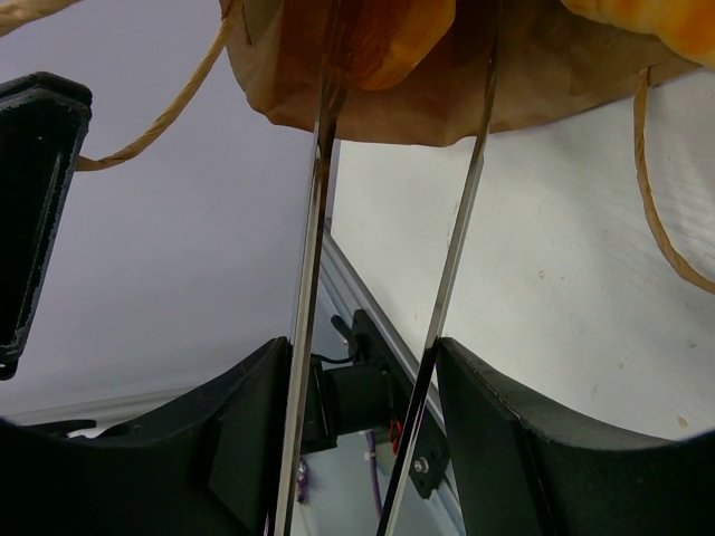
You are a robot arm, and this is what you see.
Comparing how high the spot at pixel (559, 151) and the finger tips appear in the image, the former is higher.
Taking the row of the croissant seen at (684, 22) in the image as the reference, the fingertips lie below it.
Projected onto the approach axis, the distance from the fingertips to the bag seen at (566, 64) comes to 131 mm.
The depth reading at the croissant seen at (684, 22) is 145 mm.
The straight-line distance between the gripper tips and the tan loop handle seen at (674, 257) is 138 mm.
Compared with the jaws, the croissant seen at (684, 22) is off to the right.
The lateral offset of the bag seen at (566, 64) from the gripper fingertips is 98 mm right.
